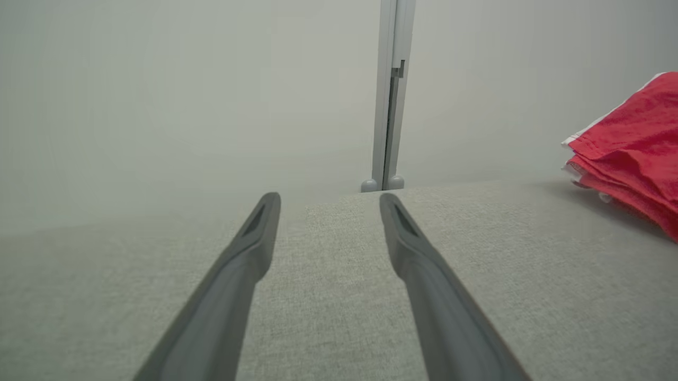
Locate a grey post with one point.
(392,96)
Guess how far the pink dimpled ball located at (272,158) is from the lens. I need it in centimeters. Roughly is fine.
not visible
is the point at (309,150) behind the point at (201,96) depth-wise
yes
